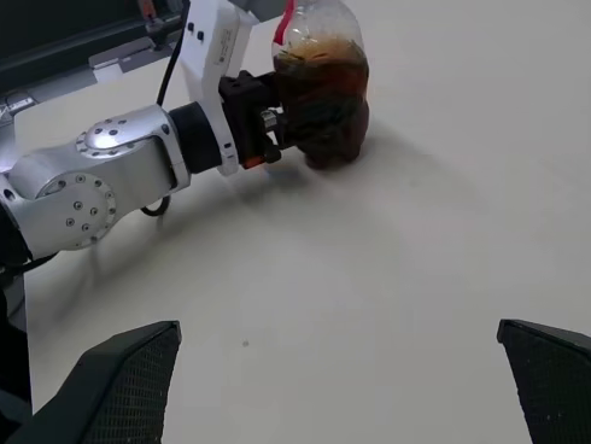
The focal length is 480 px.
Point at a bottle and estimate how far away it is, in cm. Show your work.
Location: (317, 51)
Edge pixels: (276, 84), (367, 84)
Span in the image = 367 − 276 = 91 px
Physical span ≈ 6.9 cm
Distance = focal length × physical span / span in the image = 480 × 6.9 / 91 = 36.4 cm
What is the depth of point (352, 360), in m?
0.268
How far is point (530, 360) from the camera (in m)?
0.092
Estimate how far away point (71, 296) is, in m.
0.355
